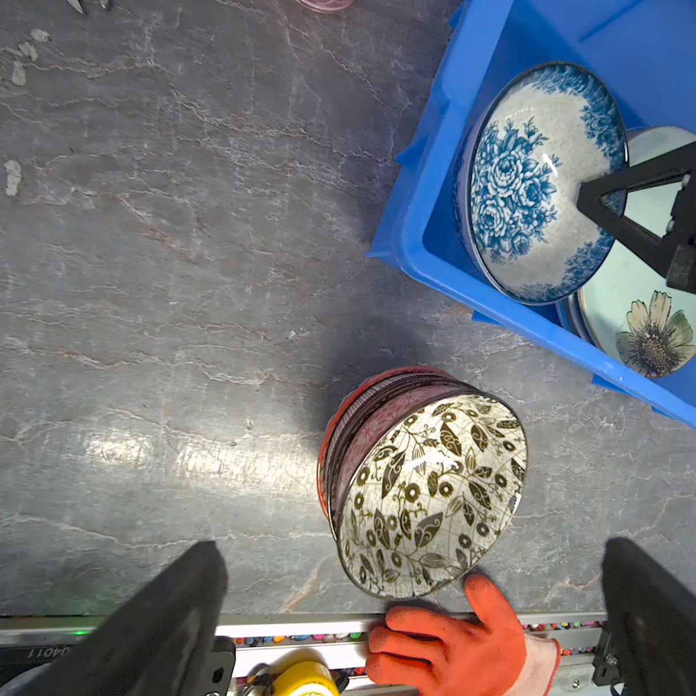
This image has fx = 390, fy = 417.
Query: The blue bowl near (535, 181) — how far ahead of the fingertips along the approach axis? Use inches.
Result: I'd say 8.3 inches.
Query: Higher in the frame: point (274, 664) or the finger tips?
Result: In the frame, the finger tips appear higher than point (274, 664).
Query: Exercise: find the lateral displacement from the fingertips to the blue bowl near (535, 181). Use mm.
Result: Close to 88 millimetres to the right.
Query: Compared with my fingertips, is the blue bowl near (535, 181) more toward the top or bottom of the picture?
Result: The blue bowl near (535, 181) is closer to the top edge than the fingertips.
